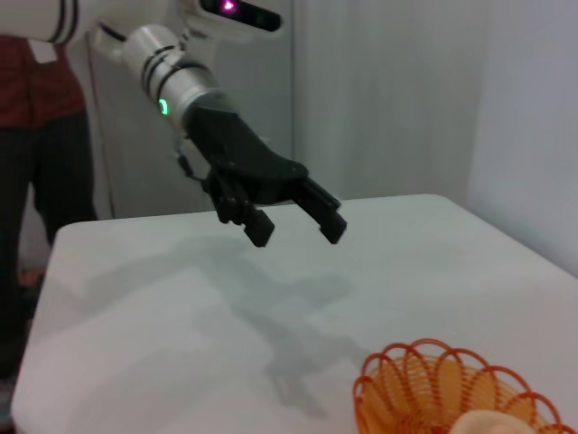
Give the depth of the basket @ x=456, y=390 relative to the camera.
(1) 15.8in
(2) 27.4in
1
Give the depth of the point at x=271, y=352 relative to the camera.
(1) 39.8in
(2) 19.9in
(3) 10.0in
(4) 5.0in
2
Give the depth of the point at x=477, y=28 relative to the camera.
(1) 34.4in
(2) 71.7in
1
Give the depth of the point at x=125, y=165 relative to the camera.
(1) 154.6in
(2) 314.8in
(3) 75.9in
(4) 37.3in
3
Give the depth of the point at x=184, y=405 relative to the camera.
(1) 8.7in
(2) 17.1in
2
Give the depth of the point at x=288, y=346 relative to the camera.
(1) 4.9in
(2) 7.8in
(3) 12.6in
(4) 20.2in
4
